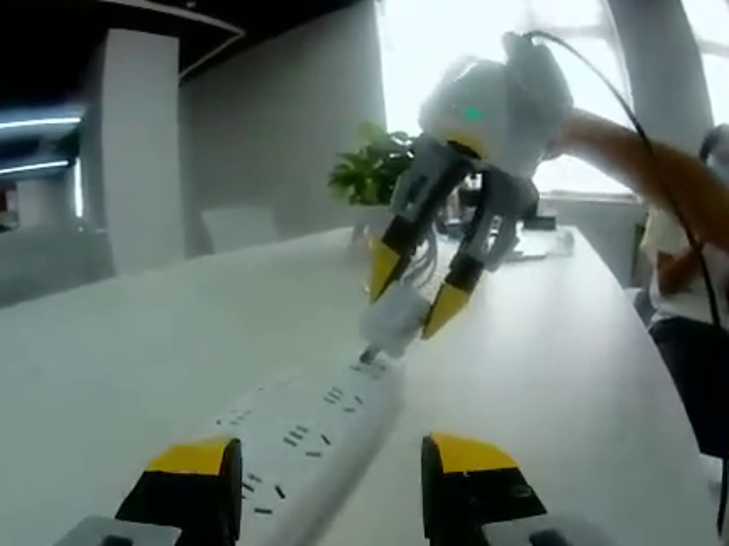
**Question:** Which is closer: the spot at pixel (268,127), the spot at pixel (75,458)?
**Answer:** spot at pixel (75,458)

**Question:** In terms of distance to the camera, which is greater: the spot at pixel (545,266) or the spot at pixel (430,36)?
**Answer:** spot at pixel (430,36)

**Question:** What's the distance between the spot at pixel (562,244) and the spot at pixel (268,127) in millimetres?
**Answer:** 2436

